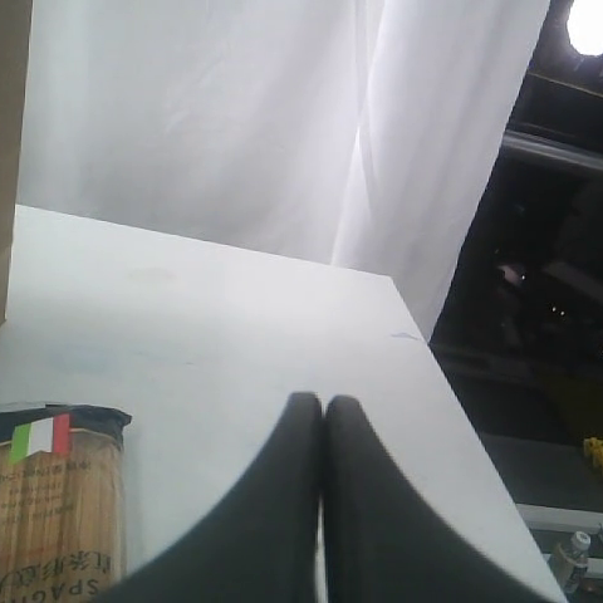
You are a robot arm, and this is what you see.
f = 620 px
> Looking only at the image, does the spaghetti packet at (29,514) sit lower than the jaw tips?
yes
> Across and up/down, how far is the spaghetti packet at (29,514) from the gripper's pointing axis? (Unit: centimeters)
14.3 centimeters to the left, 14.7 centimeters down
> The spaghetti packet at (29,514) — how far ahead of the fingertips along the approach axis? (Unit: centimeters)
14.9 centimeters
